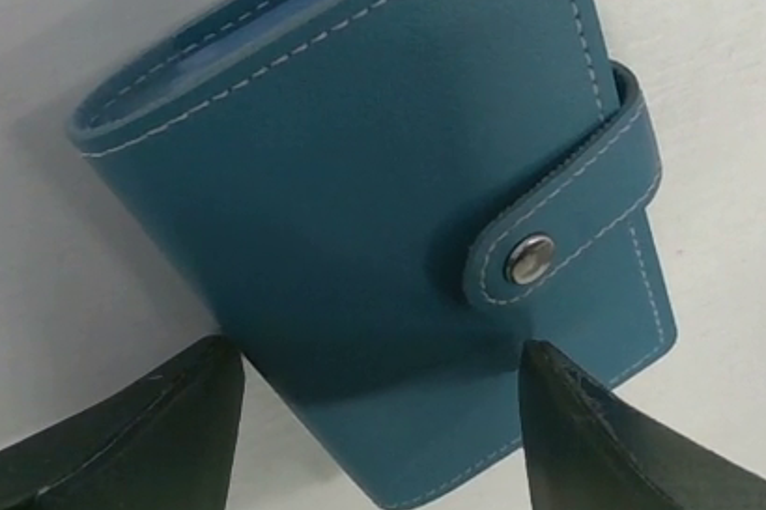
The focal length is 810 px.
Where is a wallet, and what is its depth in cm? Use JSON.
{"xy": [376, 157], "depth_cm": 12.1}
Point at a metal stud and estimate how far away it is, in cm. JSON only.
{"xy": [531, 256], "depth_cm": 13.6}
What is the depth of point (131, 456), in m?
0.09
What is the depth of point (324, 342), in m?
0.14
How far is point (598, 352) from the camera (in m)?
0.16
